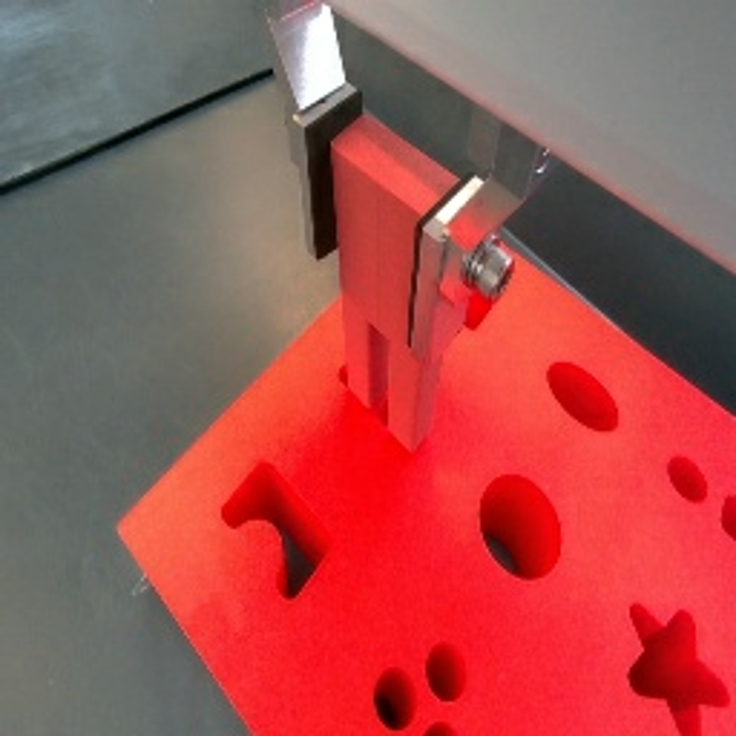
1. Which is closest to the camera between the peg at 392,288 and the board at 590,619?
The peg.
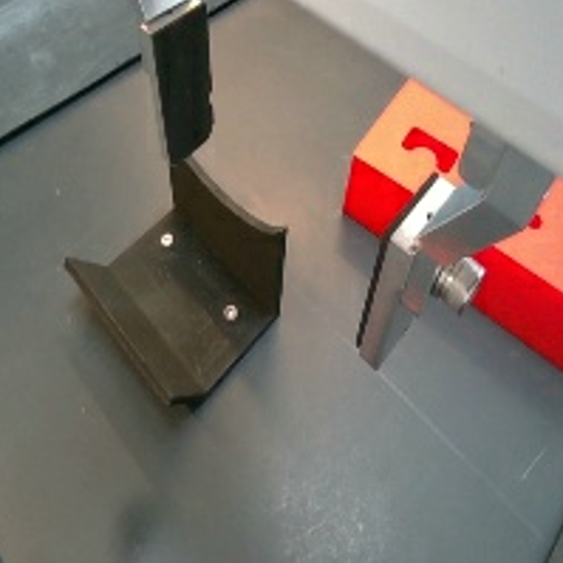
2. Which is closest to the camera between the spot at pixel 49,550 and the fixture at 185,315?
The spot at pixel 49,550.
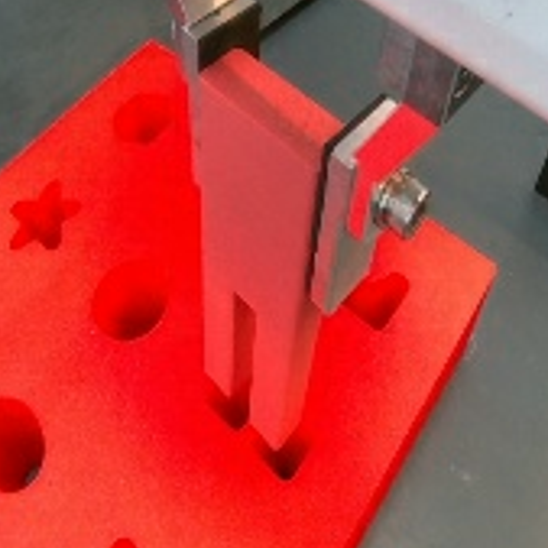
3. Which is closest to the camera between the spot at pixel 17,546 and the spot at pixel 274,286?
The spot at pixel 274,286.
